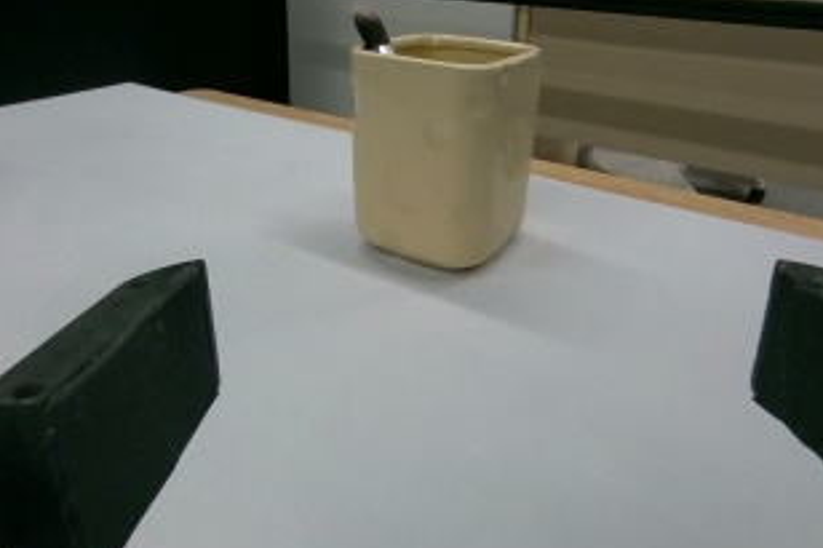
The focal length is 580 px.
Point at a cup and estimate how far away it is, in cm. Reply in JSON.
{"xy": [447, 92], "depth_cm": 26.0}
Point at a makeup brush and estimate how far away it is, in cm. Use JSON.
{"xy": [367, 22], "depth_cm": 29.2}
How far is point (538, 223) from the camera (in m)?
0.369
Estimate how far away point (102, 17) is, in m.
1.141
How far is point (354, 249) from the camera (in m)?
0.330
